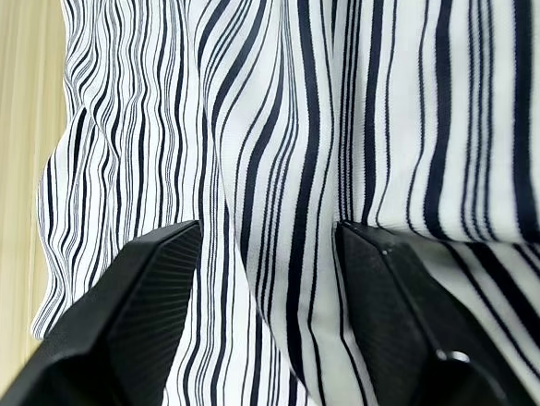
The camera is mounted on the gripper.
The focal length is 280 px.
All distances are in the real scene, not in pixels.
Straight-line distance, point (x=354, y=193) to point (x=360, y=118): 2.4cm.
Point (x=55, y=212) appears at a camera distance of 22.5cm.
Looking through the camera, point (x=354, y=193) is about 8.9cm away.
